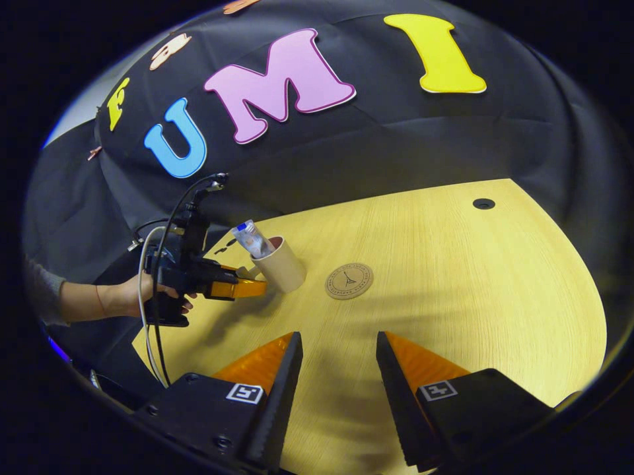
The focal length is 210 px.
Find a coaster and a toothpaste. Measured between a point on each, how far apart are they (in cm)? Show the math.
Coaster: at (348, 281), depth ≈ 35.7 cm
Toothpaste: at (249, 238), depth ≈ 33.6 cm
Difference in the image plane ≈ 18.4 cm
Depth difference = 35.7 - 33.6 = 2.1 cm
Distance = √(difference in the image plane² + depth difference²) = √(18.4² + 2.1²) = 18.5 cm
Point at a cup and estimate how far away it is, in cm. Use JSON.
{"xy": [279, 265], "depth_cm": 36.7}
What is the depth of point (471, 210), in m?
0.39
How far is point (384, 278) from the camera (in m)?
0.33
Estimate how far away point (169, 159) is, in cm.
56.3
